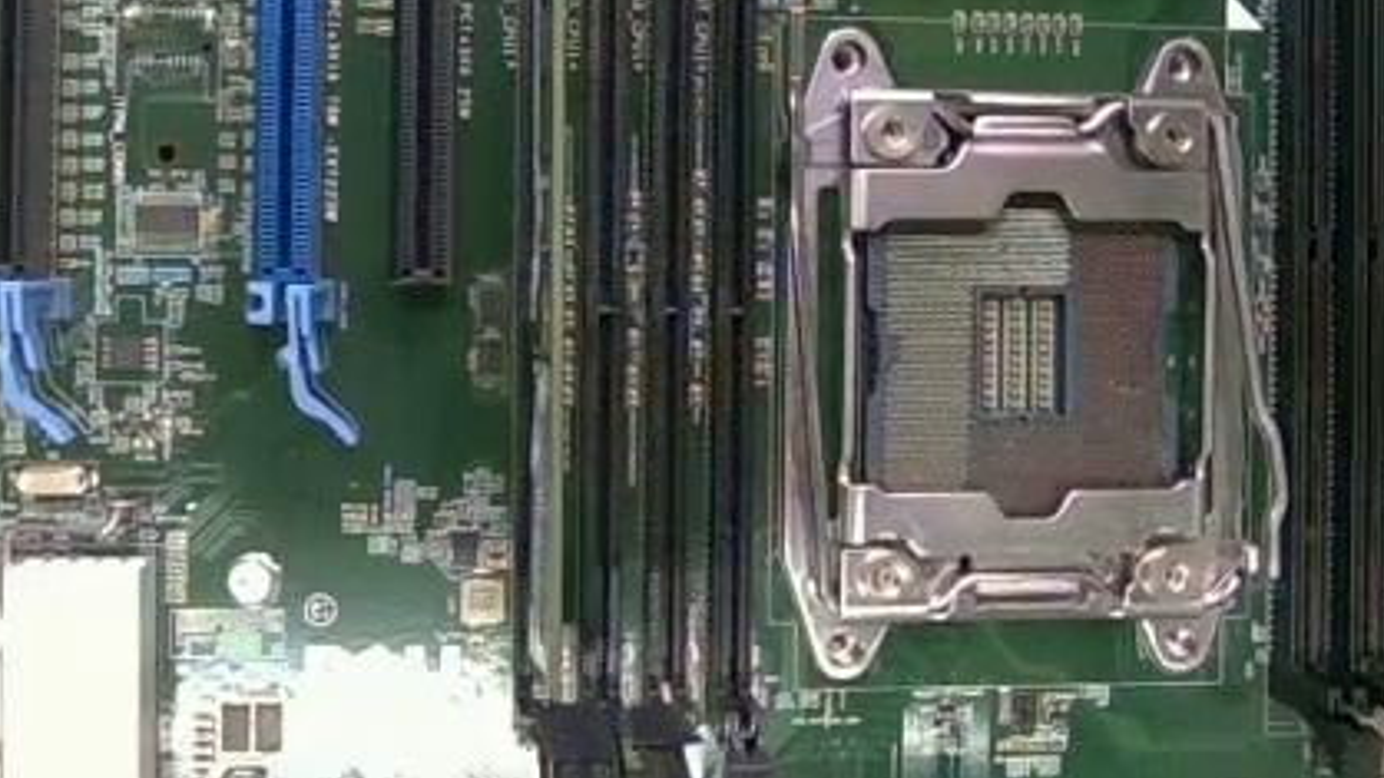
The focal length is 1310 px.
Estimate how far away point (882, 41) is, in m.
0.211
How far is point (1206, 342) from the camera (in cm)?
20.8
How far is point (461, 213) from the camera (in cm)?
20.7
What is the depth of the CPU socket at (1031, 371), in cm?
20.9
